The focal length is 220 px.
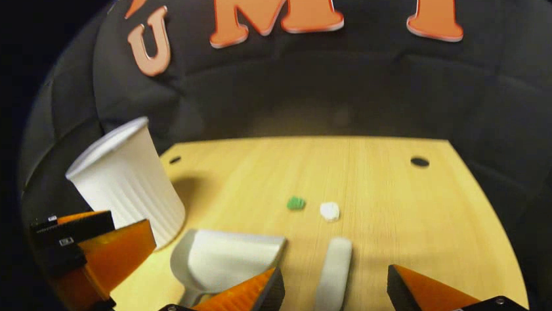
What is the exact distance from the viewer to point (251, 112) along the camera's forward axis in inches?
21.53

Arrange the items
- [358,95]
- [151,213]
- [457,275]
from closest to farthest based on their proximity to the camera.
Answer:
[457,275], [151,213], [358,95]

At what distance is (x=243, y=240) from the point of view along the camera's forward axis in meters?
0.288

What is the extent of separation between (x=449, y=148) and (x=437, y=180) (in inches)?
7.13

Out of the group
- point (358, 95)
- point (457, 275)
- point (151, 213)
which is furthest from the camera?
point (358, 95)

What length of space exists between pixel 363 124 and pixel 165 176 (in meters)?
0.452

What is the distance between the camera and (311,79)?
446mm

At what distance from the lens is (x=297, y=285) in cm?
21.3

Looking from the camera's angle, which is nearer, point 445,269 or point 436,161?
point 445,269

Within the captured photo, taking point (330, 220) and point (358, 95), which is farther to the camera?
point (358, 95)

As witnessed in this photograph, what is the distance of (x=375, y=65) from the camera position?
38.0 centimetres

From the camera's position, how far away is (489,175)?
1.230ft

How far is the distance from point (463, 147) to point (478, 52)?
31.4 cm

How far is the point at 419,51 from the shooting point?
12.72 inches

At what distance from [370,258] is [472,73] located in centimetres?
51.0

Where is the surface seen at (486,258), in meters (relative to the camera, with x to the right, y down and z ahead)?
(0.286, 0.159, 0.145)

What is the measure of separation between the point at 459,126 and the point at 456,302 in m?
0.537

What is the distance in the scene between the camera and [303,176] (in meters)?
0.420

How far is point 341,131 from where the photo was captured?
512mm

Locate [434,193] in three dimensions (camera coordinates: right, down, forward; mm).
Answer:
(287, 73, 297)

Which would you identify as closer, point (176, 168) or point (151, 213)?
point (151, 213)

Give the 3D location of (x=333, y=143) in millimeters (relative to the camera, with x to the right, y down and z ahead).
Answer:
(142, -37, 514)

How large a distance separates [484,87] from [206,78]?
0.706 meters
